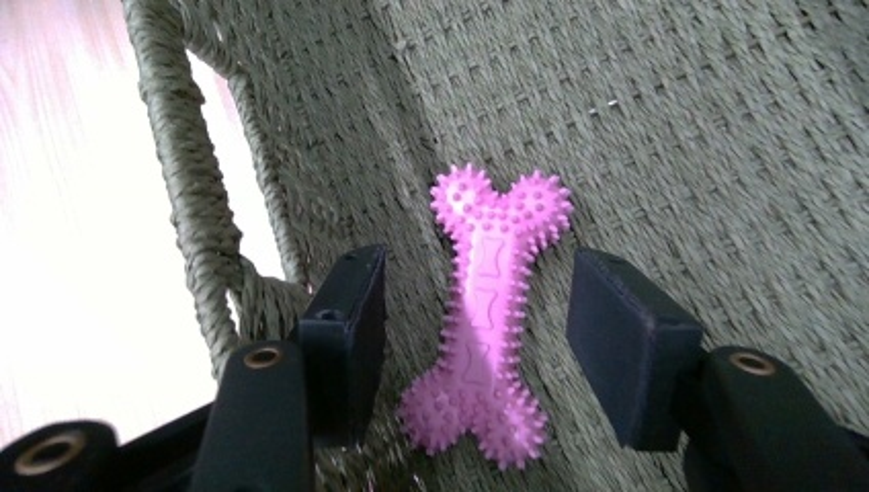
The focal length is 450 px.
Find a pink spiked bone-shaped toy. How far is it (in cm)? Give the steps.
Position in the image: (468, 394)
Edge pixels: (470, 429), (498, 193)
Size in pixels = sqrt((498 - 470)**2 + (429 - 193)**2) = 238 px
Actual size ~ 9.1 cm
Distance = focal length * actual size / size in pixels = 450 * 9.1 / 238 = 17.2 cm
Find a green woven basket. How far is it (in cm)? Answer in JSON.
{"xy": [685, 103], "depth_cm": 19.4}
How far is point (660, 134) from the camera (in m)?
0.194
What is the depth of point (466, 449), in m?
0.191
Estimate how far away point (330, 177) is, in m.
0.220
